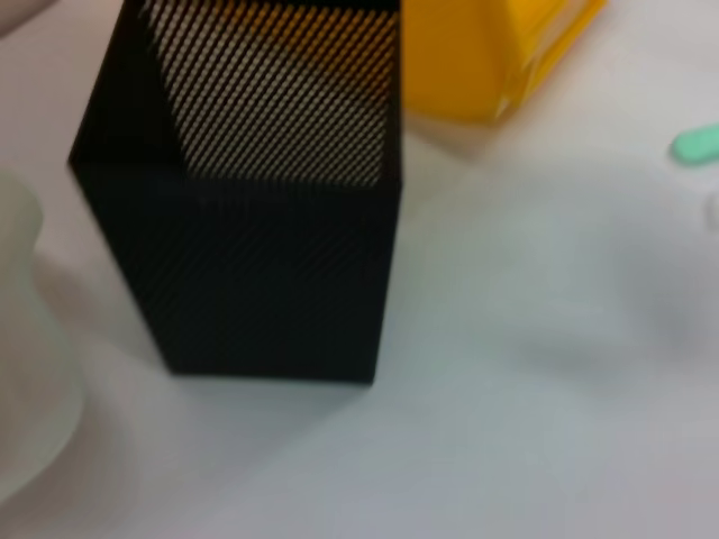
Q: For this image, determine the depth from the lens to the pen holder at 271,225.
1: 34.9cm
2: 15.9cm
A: 2: 15.9cm
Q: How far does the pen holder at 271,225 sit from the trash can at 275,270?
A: 1.9cm
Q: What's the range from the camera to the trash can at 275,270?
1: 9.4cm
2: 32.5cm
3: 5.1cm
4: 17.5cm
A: 4: 17.5cm
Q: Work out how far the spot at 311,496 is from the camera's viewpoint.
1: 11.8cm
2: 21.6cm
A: 2: 21.6cm
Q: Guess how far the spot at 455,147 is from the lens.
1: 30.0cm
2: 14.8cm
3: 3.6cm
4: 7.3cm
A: 1: 30.0cm
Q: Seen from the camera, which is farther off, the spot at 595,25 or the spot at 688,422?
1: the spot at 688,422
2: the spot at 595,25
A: 2: the spot at 595,25
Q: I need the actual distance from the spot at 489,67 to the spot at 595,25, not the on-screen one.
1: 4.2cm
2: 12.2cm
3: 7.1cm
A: 2: 12.2cm
